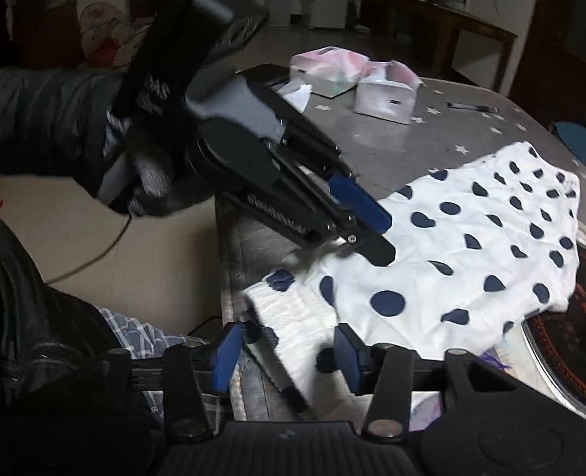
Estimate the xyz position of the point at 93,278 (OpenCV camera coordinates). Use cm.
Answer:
(-71.2, 13.9, 105.0)

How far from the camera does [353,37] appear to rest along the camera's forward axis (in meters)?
3.685

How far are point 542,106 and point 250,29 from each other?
2.702 meters

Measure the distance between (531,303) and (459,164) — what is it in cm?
22.8

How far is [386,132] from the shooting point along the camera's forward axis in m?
0.436

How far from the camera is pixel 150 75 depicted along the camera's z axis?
5.61 inches

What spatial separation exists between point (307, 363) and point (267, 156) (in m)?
0.110

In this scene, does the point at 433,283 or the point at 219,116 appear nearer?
the point at 219,116

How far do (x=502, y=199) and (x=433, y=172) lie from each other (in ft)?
0.297

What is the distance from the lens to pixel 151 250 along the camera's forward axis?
1154 millimetres

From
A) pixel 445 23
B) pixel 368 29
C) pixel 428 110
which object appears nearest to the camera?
pixel 428 110

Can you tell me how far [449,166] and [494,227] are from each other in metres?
0.127

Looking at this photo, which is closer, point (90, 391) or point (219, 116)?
point (90, 391)

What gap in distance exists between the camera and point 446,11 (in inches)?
69.06

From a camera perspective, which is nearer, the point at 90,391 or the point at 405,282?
the point at 90,391

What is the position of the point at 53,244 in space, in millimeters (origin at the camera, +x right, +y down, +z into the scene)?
(-992, 20, 1141)

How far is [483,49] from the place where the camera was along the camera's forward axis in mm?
2260

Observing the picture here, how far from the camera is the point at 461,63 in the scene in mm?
2599

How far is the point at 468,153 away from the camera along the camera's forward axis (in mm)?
427

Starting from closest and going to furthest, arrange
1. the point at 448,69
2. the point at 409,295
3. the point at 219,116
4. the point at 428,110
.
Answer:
the point at 219,116
the point at 409,295
the point at 428,110
the point at 448,69

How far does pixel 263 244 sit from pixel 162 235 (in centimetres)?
103.7

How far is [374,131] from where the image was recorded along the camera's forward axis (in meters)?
0.434

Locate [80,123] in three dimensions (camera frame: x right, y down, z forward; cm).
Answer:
(-15.3, -8.4, 19.8)
